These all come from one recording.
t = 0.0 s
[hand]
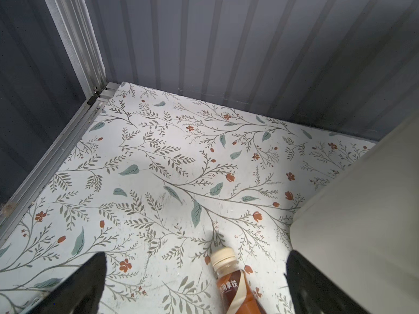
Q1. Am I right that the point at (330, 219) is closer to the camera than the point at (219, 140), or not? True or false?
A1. True

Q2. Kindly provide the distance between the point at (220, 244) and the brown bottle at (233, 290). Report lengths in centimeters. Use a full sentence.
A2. The point at (220, 244) and the brown bottle at (233, 290) sit about 6.3 centimeters from each other.

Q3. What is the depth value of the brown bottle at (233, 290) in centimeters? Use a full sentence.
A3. By my estimate, the brown bottle at (233, 290) is 20.6 centimeters from the camera.

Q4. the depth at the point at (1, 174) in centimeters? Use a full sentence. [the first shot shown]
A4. Looking through the camera, the point at (1, 174) is about 26.0 centimeters away.

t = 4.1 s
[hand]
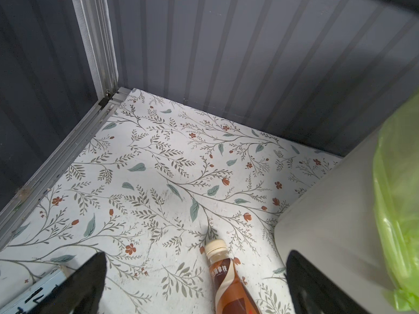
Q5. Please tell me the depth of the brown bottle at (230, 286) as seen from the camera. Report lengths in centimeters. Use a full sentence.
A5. The distance from the camera to the brown bottle at (230, 286) is 23.0 centimeters.

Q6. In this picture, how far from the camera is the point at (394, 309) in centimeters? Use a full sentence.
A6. In this image, the depth of the point at (394, 309) is roughly 16.6 centimeters.

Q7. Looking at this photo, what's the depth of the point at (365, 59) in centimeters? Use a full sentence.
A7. The point at (365, 59) lies at roughly 36.7 centimeters from the camera.

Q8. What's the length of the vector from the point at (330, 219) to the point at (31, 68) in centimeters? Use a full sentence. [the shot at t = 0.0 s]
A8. The distance from the point at (330, 219) to the point at (31, 68) is 47.0 centimeters.

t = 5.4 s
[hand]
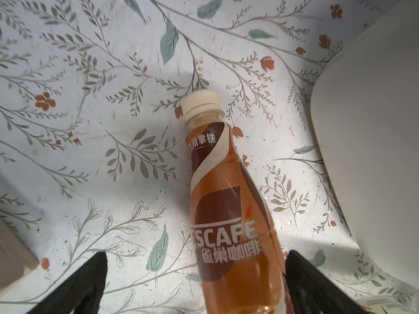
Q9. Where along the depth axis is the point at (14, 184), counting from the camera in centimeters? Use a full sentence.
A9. The distance between the lens and the point at (14, 184) is 12.5 centimeters.

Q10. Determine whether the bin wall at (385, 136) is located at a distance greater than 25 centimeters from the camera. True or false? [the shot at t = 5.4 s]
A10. False

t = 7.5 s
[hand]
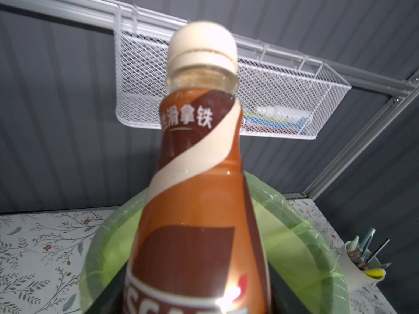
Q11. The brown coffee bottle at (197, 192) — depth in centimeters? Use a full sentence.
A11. Measured from the camera, the brown coffee bottle at (197, 192) is 6.4 centimeters away.

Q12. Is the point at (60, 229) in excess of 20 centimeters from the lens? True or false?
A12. True

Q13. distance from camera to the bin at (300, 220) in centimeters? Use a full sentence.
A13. Relative to the camera, the bin at (300, 220) sits at a depth of 27.5 centimeters.

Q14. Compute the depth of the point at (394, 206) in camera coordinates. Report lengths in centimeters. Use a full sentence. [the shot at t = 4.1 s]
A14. From the lens, the point at (394, 206) is about 15.3 centimeters away.

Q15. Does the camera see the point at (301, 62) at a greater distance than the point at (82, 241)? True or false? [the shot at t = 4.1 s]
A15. True

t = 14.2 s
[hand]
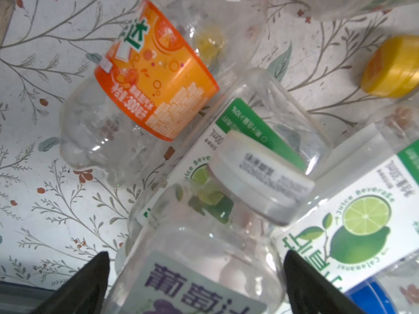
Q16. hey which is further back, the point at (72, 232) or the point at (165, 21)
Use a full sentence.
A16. Of the point at (72, 232) and the point at (165, 21), the one farther from the camera is the point at (72, 232).

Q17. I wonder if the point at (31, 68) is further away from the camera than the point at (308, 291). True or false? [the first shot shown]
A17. True

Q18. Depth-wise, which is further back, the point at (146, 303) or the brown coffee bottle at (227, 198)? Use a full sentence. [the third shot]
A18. Of the two, the point at (146, 303) and the brown coffee bottle at (227, 198), the farther is the point at (146, 303).

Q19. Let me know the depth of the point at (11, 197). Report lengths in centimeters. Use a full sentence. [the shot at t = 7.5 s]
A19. The camera sees the point at (11, 197) at a depth of 41.4 centimeters.

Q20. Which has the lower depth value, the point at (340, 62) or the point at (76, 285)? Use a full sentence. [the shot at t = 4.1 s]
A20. Between the point at (340, 62) and the point at (76, 285), the one that comes first in depth is the point at (76, 285).

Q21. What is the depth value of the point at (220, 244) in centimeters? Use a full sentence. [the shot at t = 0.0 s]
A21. By my estimate, the point at (220, 244) is 26.3 centimeters from the camera.

